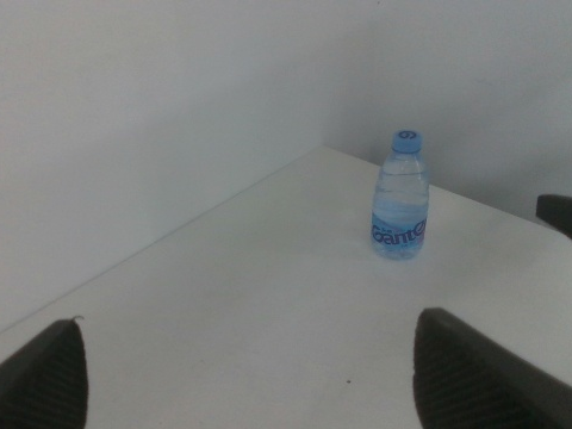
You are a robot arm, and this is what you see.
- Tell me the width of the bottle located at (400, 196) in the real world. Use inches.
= 2.4
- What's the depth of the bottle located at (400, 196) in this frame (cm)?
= 61.8
